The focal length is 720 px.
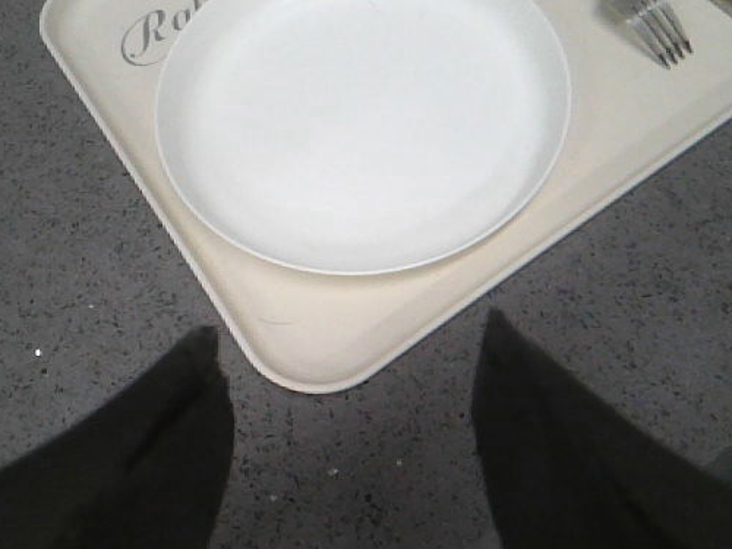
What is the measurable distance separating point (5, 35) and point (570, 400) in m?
0.382

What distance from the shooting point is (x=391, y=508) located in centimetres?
26.2

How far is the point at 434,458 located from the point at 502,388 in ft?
0.546

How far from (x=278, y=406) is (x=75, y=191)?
0.142 m

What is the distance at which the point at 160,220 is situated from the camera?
1.046ft

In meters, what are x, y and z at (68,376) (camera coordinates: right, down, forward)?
(-0.119, 0.041, 0.292)

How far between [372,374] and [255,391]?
4.7 cm

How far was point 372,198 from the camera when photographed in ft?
1.023

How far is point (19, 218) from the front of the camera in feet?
1.063

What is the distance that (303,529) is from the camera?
26.2 cm

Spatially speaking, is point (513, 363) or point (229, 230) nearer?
point (513, 363)

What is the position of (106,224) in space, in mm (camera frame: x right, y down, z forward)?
(-116, -22, 320)

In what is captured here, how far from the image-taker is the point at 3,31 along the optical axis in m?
0.375

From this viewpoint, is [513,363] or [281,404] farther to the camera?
[281,404]

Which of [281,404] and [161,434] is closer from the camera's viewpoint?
[161,434]

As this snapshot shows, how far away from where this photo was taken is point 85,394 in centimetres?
28.8

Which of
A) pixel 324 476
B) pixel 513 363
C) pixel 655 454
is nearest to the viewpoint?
pixel 655 454

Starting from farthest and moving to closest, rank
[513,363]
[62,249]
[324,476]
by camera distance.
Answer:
1. [62,249]
2. [324,476]
3. [513,363]

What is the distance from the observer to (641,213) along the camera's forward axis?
0.301m

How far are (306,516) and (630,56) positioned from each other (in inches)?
9.77

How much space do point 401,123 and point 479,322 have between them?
0.101m

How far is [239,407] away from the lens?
0.281 m

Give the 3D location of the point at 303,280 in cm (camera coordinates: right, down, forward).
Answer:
(-2.6, 0.2, 30.0)
